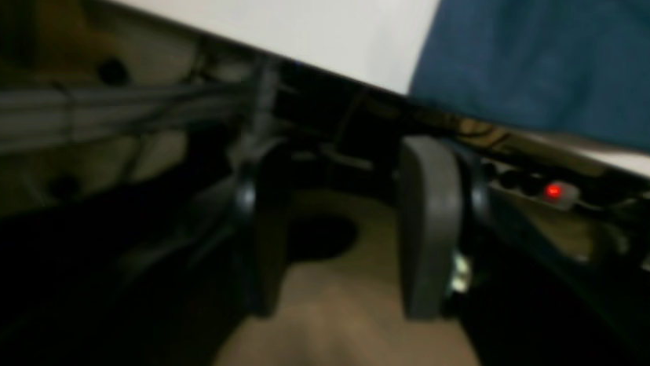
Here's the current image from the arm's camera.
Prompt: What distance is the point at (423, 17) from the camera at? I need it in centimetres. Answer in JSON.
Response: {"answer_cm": 15.5}

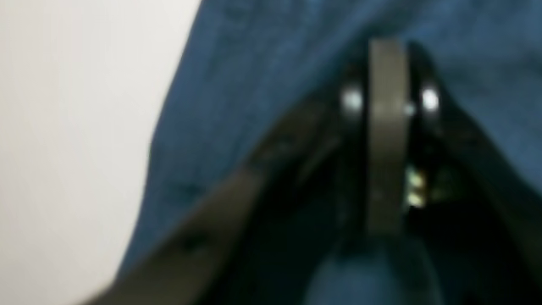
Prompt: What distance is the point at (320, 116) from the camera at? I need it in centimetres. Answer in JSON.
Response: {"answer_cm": 9.6}

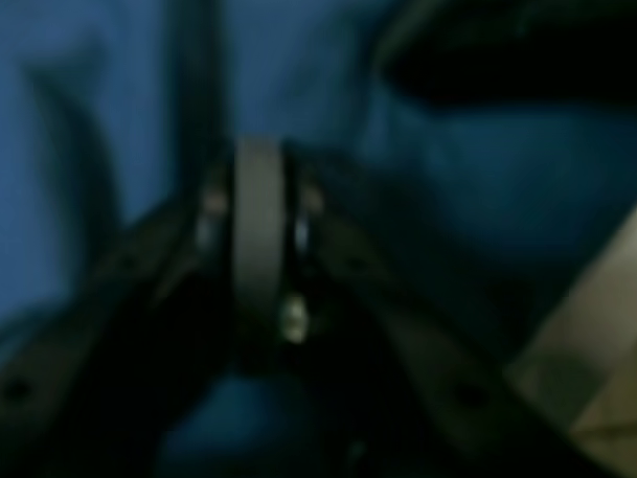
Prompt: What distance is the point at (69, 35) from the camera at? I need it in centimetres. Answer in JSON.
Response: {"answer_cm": 13.0}

